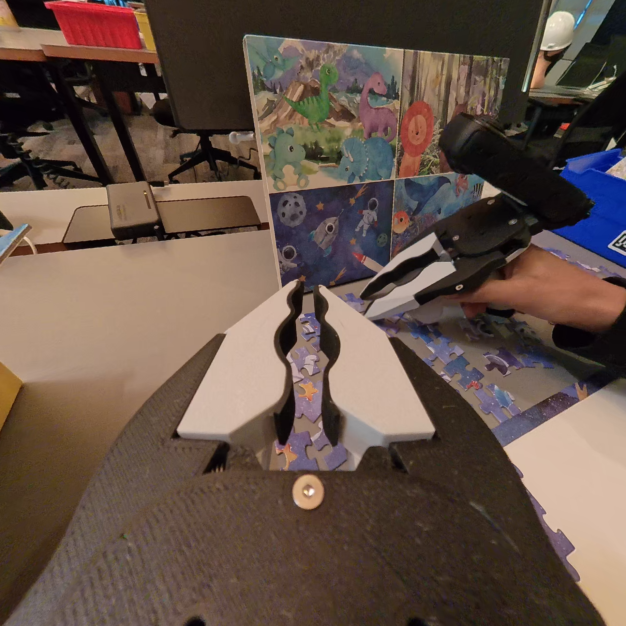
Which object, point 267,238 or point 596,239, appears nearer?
point 267,238

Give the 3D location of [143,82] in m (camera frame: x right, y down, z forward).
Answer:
(-0.770, -1.046, 1.195)

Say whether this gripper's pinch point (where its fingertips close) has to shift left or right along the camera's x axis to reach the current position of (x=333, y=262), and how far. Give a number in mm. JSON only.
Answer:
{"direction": "right", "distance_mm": 24}

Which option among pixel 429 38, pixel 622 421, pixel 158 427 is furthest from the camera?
pixel 429 38

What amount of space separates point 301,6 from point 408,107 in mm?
129

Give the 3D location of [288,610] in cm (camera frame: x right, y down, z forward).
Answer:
(-0.3, 4.3, 3.8)

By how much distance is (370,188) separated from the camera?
291mm

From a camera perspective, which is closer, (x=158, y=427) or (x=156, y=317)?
(x=158, y=427)

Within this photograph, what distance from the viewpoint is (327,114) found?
0.799 feet

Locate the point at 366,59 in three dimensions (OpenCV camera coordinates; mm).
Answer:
(49, -231, 239)

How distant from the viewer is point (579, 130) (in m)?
1.562

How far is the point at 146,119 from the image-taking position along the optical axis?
291.5cm

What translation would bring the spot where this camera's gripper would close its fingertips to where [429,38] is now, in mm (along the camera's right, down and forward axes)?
(122, -273, 122)

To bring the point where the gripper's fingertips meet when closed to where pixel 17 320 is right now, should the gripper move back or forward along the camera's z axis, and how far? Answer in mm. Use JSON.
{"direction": "forward", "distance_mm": 100}

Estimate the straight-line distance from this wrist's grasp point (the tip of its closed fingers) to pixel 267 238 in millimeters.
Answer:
258

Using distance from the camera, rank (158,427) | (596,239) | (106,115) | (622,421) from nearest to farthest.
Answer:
(158,427) → (622,421) → (596,239) → (106,115)

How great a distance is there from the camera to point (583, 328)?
22.5cm

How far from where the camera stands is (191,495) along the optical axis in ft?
0.162

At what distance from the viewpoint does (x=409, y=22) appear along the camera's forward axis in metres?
0.262

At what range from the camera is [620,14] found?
3.446 meters

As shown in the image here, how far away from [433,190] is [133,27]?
4.920 ft

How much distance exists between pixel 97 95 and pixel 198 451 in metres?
4.296

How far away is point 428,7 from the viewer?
0.265 meters

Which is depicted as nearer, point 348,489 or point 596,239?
point 348,489

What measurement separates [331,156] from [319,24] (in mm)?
107

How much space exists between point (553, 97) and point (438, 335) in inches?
100.23

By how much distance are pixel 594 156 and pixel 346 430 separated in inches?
26.95
